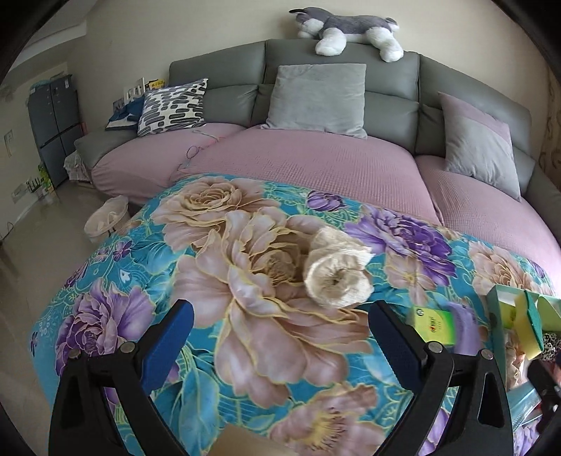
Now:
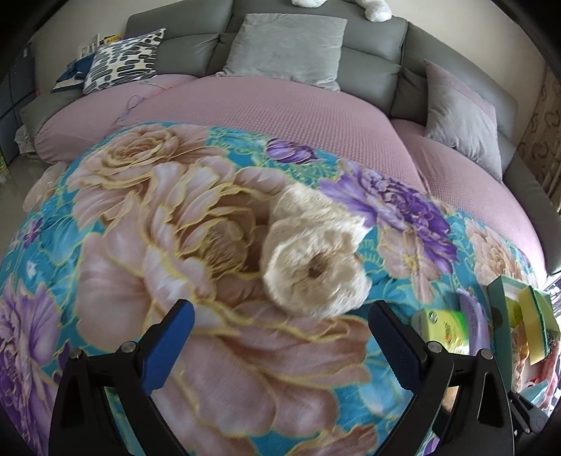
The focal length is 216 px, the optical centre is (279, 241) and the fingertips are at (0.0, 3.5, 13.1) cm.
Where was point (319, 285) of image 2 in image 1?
[337, 288]
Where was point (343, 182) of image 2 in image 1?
[362, 223]
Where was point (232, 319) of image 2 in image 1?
[284, 308]
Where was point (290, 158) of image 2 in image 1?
[324, 207]
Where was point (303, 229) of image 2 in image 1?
[327, 254]
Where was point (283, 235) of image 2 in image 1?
[316, 258]
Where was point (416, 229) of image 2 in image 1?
[418, 254]
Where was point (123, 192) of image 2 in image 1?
[205, 229]
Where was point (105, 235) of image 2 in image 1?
[196, 257]
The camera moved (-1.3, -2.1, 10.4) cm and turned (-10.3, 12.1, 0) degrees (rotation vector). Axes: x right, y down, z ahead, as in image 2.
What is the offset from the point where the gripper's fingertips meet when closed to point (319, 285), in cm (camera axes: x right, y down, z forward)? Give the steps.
Same point in image 1: (337, 288)
Lens distortion: small
Without the rotation = (337, 288) rotated by (10.3, -12.1, 0) degrees = (289, 247)
Parallax in y = 247 − 285 = -38 px
Pixels from centre = 247 − 241 = 6 px
Depth = (focal length × move down − pixels from centre × move ahead) ÷ parallax = (216 × (-2.1) − 6 × 10.4) ÷ (-38) = (-453.6 − 62.4) ÷ (-38) = -516 ÷ (-38) = 13.6 cm
Right of the camera ≈ 2.6 cm
Down from the camera ≈ 2.9 cm
From the fingertips = (right, down, depth) − fingertips = (2.6, 2.9, 13.6) − (0.0, 3.5, 13.1) = (2.6, -0.6, 0.5) cm
Is that point where the fingertips would close? maybe
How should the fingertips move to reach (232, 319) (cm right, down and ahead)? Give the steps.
Same point in image 1: (284, 308)
Lens distortion: small
Without the rotation = (284, 308) rotated by (10.3, -12.1, 0) degrees = (238, 268)
Parallax in y = 268 − 319 = -51 px
Pixels from centre = 268 − 241 = 27 px
Depth = (focal length × move down − pixels from centre × move ahead) ÷ parallax = (216 × (-2.1) − 27 × 10.4) ÷ (-51) = (-453.6 − 280.8) ÷ (-51) = -734.4 ÷ (-51) = 14.4 cm
Right of the camera ≈ -3.3 cm
Down from the camera ≈ 5.5 cm
From the fingertips = (right, down, depth) − fingertips = (-3.3, 5.5, 14.4) − (0.0, 3.5, 13.1) = (-3.3, 2.0, 1.3) cm
Is that point where the fingertips would close? no
